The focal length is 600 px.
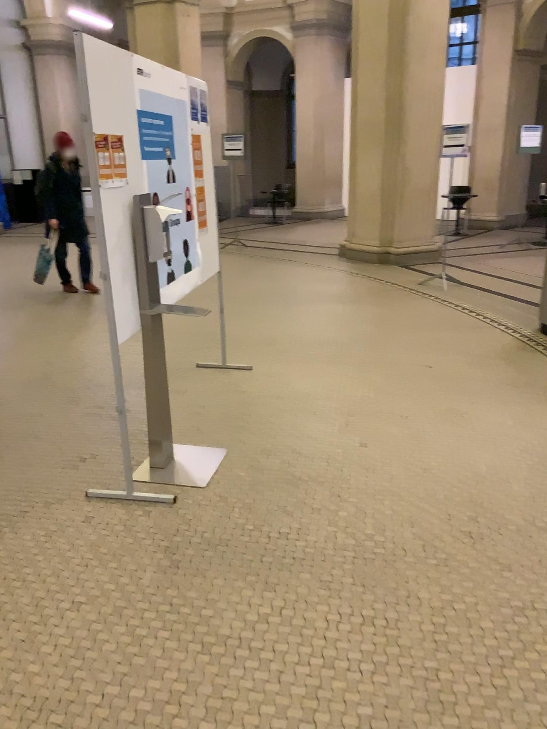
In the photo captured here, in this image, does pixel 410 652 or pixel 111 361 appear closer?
pixel 410 652

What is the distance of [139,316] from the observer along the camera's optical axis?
2787 millimetres

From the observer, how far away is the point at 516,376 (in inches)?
167

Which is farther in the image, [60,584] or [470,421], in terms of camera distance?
[470,421]

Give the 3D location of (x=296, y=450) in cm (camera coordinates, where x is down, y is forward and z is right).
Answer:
(50, 323, 13)

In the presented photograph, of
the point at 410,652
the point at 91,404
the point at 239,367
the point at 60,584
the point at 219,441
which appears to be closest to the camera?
the point at 410,652

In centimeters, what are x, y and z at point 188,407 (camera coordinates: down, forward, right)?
(32, 380, -53)

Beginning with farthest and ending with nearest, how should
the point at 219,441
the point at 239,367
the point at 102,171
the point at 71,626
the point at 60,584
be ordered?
the point at 239,367
the point at 219,441
the point at 102,171
the point at 60,584
the point at 71,626

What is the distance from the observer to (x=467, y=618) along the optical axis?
2.05 m

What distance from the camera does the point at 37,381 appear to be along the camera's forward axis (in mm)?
4262

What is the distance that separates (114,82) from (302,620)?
217cm

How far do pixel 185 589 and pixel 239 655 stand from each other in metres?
0.38

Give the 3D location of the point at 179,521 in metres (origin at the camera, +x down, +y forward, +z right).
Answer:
(0.71, 2.62, -0.40)

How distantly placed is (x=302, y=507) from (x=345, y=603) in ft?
2.07

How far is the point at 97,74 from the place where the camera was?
238 cm

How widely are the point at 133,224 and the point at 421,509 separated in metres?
1.78

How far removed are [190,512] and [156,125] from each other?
6.10 feet

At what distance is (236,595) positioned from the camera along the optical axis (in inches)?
85.8

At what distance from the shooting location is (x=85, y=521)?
262 centimetres

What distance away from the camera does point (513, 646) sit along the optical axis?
6.33ft

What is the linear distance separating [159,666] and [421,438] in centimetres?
193

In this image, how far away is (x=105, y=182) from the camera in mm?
2469

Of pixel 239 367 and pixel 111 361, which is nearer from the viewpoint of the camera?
pixel 111 361
